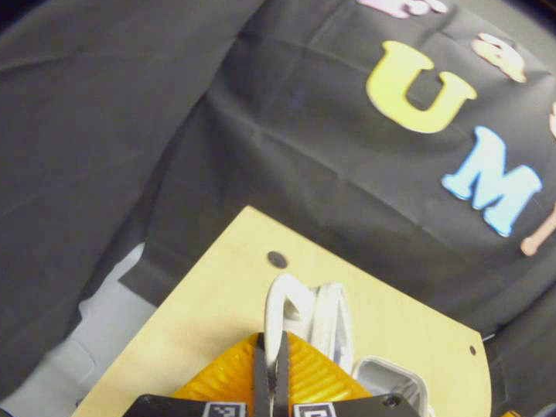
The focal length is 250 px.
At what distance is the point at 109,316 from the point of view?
0.90 m

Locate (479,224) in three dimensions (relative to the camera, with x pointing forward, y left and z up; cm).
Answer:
(84.4, -90.7, -5.4)

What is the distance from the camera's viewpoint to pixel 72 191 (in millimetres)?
603

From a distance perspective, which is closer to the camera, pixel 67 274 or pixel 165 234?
pixel 67 274

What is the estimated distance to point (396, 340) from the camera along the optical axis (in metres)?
0.62

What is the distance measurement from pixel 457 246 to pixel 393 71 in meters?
0.90

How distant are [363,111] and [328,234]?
593 mm

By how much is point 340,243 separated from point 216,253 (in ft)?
1.90

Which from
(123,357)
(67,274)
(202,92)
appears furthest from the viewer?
(202,92)

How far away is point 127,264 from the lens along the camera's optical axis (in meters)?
1.20

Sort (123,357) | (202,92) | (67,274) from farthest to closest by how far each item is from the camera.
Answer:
(202,92)
(67,274)
(123,357)

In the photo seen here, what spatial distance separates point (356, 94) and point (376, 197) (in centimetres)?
48.2

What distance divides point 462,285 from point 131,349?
131.4 centimetres

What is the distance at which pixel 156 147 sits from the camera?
3.071ft

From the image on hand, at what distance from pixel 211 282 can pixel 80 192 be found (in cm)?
58.9

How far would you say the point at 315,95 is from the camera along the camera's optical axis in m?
0.90

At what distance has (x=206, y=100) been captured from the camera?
3.300ft

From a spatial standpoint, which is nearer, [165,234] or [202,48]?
[202,48]

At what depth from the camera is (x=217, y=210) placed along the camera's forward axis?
111.4 centimetres

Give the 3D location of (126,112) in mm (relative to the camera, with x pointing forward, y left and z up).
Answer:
(669, 507, 385)

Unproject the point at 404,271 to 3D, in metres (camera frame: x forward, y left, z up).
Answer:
(0.984, -0.574, -0.309)

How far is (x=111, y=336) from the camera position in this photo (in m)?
0.83

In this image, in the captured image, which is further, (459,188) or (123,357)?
(459,188)
